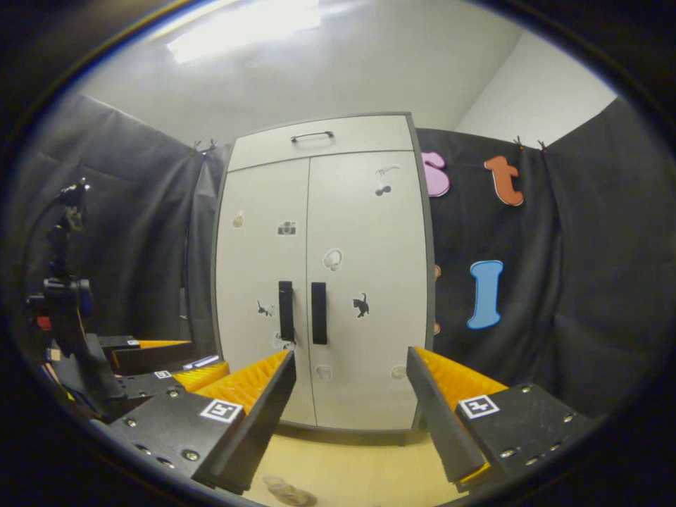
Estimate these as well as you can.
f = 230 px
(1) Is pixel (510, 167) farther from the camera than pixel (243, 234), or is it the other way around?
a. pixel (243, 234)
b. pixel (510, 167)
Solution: b. pixel (510, 167)
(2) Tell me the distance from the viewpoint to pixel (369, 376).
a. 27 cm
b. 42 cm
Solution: b. 42 cm
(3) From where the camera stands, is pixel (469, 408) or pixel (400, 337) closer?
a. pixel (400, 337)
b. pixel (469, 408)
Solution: b. pixel (469, 408)
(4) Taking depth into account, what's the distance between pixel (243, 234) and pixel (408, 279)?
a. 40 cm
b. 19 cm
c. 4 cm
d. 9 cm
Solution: a. 40 cm
